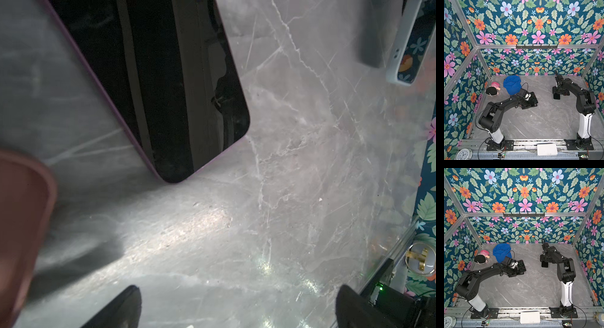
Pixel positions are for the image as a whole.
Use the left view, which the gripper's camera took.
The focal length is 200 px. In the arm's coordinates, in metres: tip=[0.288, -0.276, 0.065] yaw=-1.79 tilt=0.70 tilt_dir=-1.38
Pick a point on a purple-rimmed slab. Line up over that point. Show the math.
Purple-rimmed slab: pixel (163, 78)
Going straight down, the gripper lands at: (189, 248)
Error right in the picture ≈ -0.013 m
Error up in the picture ≈ 0.096 m
Picture right, in the arm's axes = (cos(yaw), sin(yaw)) = (cos(-1.79), sin(-1.79)) = (-0.217, -0.976)
Picture up, in the arm's axes = (-sin(yaw), cos(yaw)) = (0.976, -0.217)
Move = error right × picture right + error up × picture up = -0.013 × (-0.217, -0.976) + 0.096 × (0.976, -0.217) = (0.097, -0.008) m
New position = tip + move = (0.288, -0.276) + (0.097, -0.008) = (0.385, -0.284) m
Distance to move = √(0.097² + (-0.008)²) = 0.097 m
Lined up before the move (within 0.02 m)? 0.097 ≥ 0.02, so no
